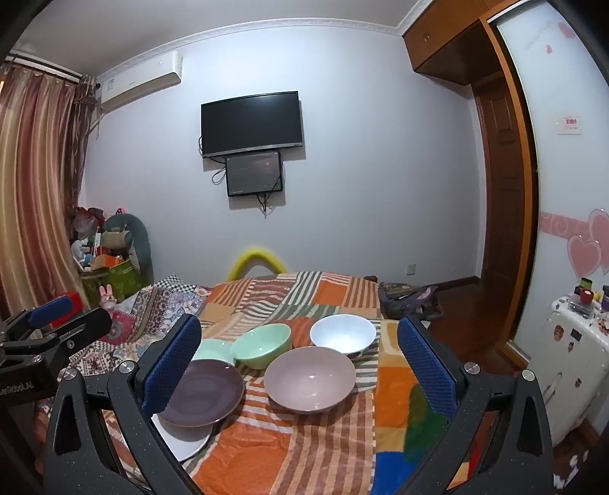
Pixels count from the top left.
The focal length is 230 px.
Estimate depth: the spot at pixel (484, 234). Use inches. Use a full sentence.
The camera is separated from the spot at pixel (484, 234) by 68.0 in.
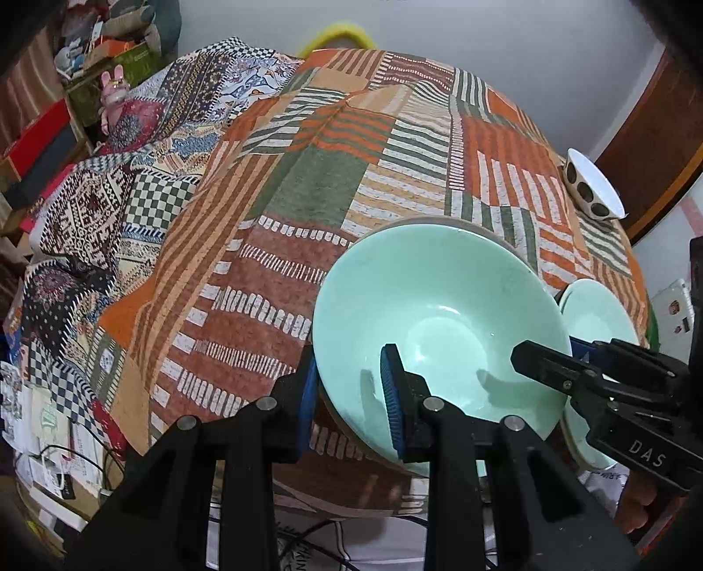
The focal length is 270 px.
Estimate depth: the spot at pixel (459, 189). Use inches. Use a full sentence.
The camera is separated from the spot at pixel (459, 189) by 10.2 in.
